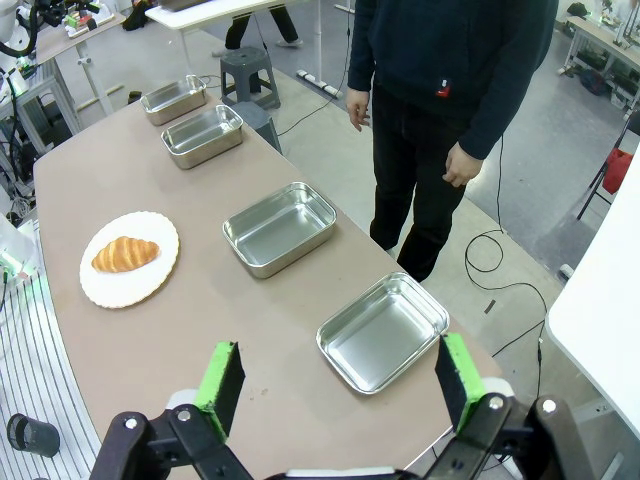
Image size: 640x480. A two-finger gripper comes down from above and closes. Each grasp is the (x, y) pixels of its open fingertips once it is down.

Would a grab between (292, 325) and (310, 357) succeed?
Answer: No

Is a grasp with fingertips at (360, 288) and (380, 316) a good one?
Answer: Yes

